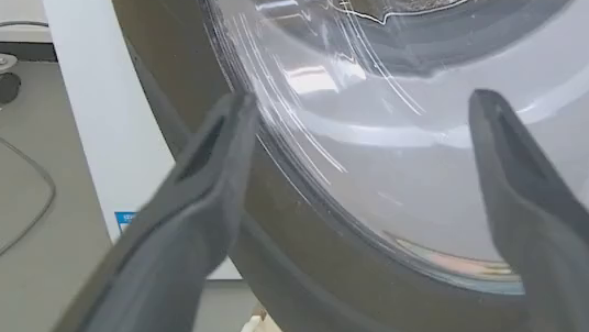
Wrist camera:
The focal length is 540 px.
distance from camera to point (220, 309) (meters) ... 0.672
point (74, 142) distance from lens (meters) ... 0.919
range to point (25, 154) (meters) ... 0.905
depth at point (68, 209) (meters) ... 0.810
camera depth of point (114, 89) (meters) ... 0.495
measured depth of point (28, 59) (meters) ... 1.095
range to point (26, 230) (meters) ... 0.789
